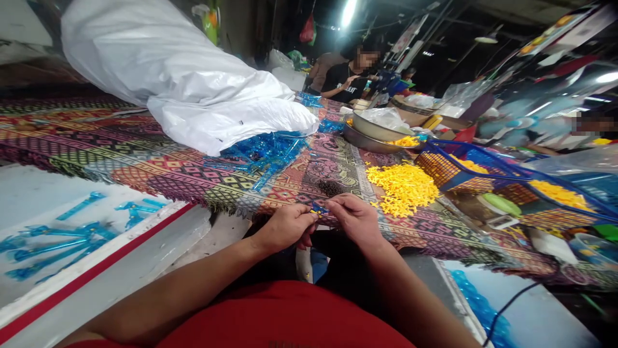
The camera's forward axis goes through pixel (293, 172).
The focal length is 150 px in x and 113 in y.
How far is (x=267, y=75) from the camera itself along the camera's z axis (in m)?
0.51

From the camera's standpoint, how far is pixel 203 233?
0.78 meters

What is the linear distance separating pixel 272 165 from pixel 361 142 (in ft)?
1.41

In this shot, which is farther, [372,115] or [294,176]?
[372,115]

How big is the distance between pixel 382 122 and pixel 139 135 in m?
0.80

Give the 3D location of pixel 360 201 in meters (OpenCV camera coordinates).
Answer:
(0.112, 0.063, 0.254)

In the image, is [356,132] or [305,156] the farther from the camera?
[356,132]

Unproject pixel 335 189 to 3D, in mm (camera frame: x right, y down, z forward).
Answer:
(112, 57, 405)

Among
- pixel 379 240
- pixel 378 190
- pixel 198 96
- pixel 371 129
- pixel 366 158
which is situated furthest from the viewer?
pixel 366 158

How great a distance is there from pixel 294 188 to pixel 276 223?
0.17 metres

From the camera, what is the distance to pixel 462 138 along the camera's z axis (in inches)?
26.50

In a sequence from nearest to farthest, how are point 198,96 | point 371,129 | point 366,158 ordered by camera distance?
point 198,96, point 371,129, point 366,158

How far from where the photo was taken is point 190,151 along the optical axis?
0.41 m

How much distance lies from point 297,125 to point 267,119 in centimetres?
10.0

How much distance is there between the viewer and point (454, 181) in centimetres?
49.7

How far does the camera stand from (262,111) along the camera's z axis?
0.43 metres

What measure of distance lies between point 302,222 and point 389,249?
14.4 centimetres

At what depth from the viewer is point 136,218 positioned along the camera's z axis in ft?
1.72

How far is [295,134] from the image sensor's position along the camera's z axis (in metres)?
0.56

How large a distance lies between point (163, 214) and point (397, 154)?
915mm

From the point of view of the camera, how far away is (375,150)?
649mm

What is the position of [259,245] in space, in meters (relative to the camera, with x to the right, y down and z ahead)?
(-0.045, 0.128, 0.205)

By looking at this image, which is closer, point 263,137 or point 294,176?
point 294,176
